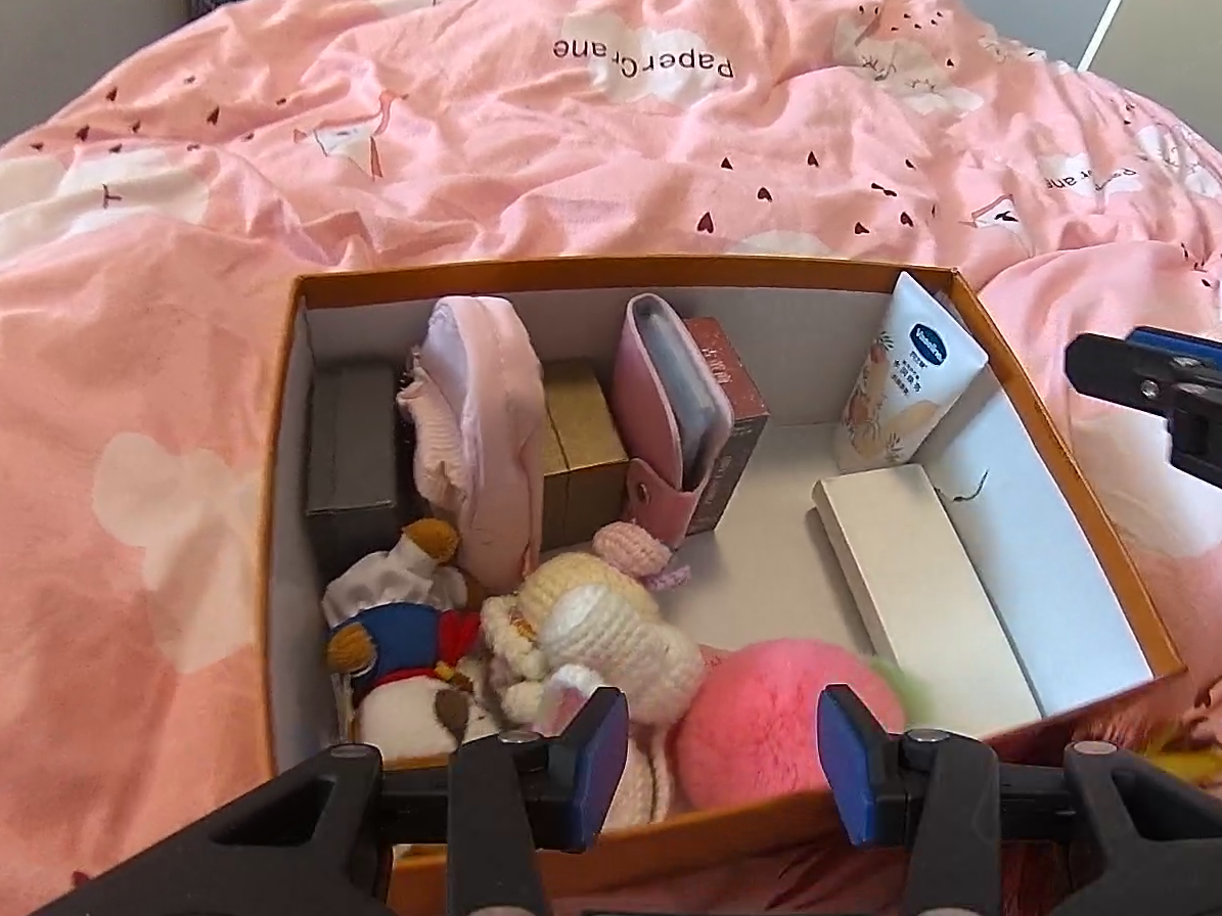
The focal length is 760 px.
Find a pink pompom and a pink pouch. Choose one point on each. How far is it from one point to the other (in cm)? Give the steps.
Pink pompom: pixel (743, 742), depth ~ 24.6 cm
Pink pouch: pixel (670, 410), depth ~ 26.8 cm
Gap in the image plane ~ 11.6 cm
Depth gap = 26.8 - 24.6 = 2.2 cm
Straight-line distance = sqrt(gap in the image plane**2 + depth gap**2) = sqrt(11.6**2 + 2.2**2) = 11.8 cm
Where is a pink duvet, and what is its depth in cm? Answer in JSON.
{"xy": [470, 78], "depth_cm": 53.8}
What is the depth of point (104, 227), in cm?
28.1
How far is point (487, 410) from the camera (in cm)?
23.6
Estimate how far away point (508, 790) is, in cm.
8.5
